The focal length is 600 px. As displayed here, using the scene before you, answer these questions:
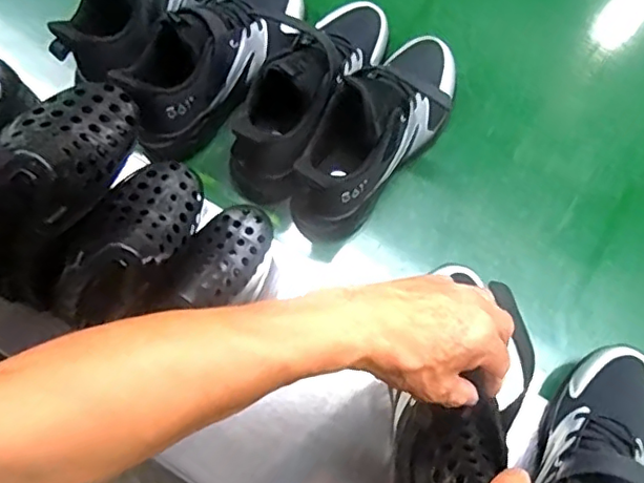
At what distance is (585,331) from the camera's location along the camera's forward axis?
61.6cm

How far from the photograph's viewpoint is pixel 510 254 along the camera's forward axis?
2.117ft

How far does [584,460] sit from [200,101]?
0.502m

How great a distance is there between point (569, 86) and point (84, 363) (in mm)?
617

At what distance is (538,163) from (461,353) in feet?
1.222

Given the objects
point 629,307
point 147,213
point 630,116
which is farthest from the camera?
point 630,116

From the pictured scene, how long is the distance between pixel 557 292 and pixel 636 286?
0.084 meters

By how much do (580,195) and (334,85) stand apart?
0.303 meters

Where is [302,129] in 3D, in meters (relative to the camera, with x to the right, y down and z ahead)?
(-0.019, -0.114, 0.613)

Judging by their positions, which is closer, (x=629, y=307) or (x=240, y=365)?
(x=240, y=365)

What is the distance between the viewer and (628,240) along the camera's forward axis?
635 millimetres

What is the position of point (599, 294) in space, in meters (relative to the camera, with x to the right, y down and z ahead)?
(0.298, 0.057, 0.625)

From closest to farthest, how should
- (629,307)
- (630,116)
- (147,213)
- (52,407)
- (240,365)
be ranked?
(52,407) → (240,365) → (147,213) → (629,307) → (630,116)

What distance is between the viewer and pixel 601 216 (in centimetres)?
64.7

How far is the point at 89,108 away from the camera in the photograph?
487mm

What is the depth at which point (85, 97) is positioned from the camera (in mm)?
494

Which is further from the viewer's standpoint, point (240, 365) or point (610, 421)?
point (610, 421)

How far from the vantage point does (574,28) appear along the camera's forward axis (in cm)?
70.5

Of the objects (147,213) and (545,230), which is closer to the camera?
(147,213)

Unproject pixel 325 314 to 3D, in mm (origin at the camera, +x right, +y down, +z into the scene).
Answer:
(3, 43, 361)

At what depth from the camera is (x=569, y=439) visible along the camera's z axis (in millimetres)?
491

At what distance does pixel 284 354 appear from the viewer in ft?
1.122

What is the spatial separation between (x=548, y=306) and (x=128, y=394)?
0.467m
